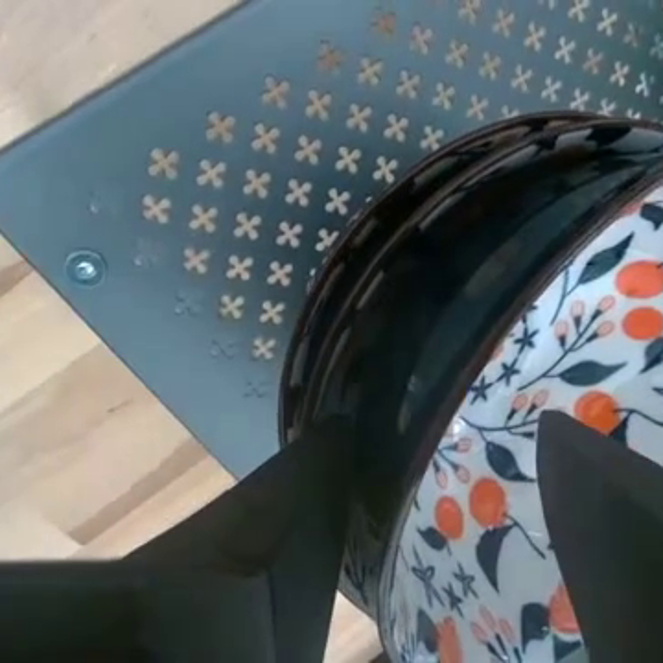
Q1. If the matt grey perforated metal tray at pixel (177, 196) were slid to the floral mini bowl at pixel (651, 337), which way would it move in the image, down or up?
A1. Down.

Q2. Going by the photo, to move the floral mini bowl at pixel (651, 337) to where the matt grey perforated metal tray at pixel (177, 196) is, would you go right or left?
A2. Left.

